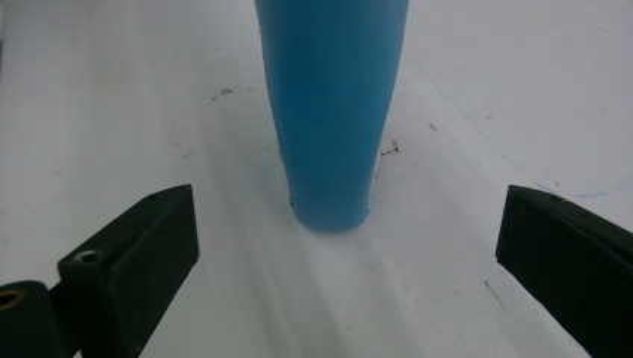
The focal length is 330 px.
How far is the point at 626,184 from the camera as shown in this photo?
18.5cm

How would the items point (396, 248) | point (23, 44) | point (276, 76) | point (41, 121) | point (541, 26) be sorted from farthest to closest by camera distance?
point (23, 44) > point (541, 26) > point (41, 121) > point (396, 248) > point (276, 76)

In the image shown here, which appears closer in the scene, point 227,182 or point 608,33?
point 227,182

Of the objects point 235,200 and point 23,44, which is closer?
point 235,200

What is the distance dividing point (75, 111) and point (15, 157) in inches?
1.93

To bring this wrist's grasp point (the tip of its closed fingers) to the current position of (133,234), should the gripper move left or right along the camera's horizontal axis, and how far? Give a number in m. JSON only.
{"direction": "left", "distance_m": 0.048}

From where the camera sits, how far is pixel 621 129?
0.672 feet

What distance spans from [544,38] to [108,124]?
0.338m

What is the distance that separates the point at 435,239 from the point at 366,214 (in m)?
0.039

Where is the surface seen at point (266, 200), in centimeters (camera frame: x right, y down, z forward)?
(-3.0, 1.3, 19.4)

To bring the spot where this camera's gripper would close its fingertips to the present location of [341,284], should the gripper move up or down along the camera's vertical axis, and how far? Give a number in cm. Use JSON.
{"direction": "down", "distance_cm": 4.8}

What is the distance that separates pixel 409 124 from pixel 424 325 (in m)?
0.124

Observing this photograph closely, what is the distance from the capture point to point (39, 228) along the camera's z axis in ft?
0.636

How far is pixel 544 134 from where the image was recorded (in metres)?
0.206

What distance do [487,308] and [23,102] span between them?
34.8 cm

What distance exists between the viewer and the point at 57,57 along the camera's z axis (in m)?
0.278

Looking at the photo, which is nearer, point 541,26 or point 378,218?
point 378,218

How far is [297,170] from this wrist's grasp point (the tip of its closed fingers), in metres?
0.034

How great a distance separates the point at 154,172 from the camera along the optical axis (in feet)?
0.689

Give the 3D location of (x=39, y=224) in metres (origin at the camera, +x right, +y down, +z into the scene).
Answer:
(-0.168, 0.028, 0.196)

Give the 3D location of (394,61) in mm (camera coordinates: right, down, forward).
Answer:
(27, -39, 109)

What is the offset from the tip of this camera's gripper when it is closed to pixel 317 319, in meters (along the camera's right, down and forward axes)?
(-0.008, 0.063, 0.046)

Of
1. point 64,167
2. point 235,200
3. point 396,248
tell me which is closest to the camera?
point 396,248

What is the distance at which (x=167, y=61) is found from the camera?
10.47 inches

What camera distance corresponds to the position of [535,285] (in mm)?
84

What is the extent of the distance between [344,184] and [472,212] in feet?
0.287

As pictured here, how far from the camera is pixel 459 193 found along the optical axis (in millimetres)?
189
